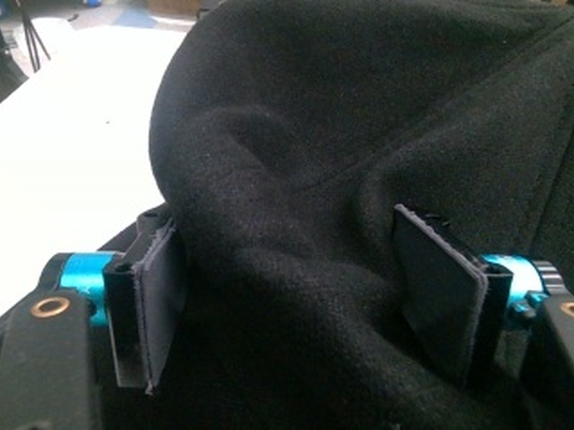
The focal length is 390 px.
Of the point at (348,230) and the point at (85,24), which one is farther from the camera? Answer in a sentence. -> Ranking the point at (85,24) and the point at (348,230) by depth, the farther comes out as the point at (85,24).
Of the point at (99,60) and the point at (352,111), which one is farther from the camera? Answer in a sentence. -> Ranking the point at (352,111) and the point at (99,60) by depth, the farther comes out as the point at (99,60).
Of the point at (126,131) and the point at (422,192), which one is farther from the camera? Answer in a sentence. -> Ranking the point at (422,192) and the point at (126,131) by depth, the farther comes out as the point at (126,131).
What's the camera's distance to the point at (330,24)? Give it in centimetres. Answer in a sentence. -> From the lens, the point at (330,24) is about 12.7 centimeters away.
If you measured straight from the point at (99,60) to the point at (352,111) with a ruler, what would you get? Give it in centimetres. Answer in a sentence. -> The point at (352,111) lies at a distance from the point at (99,60) of about 27.0 centimeters.
